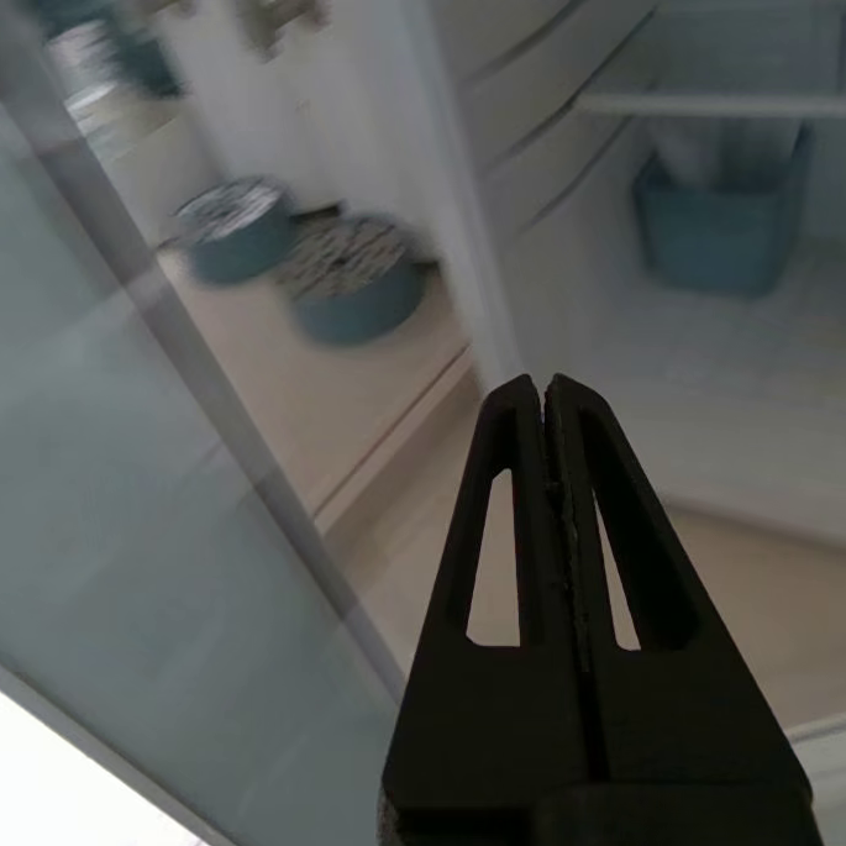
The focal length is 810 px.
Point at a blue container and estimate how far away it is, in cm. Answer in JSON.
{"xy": [234, 220], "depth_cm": 76.9}
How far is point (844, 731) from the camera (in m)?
0.362
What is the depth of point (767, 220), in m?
0.456
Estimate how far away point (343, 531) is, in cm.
50.7
